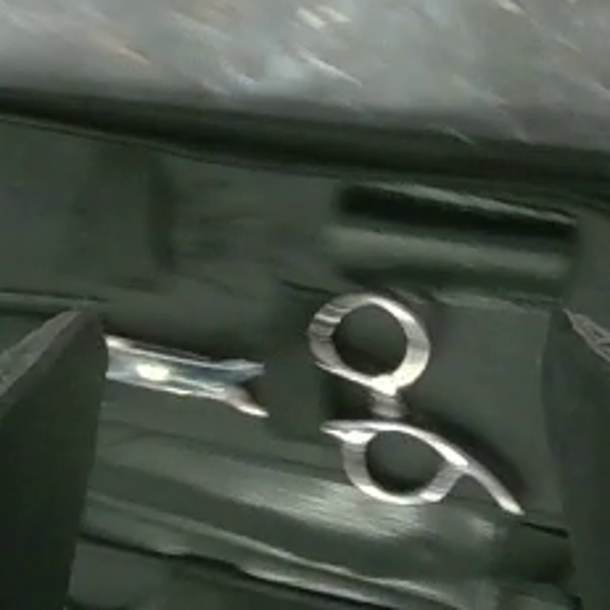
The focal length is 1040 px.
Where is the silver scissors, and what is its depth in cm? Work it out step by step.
Location: (389, 421)
Endpoints: (332, 303), (439, 500)
Size in the image = √((439 - 332)² + (500 - 303)²) = 224 px
Actual size ≈ 5.5 cm
Depth = focal length × actual size / size in the image = 1040 × 5.5 / 224 = 25.5 cm
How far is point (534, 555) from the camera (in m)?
0.246
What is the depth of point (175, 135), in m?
0.254
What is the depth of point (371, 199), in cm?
24.0
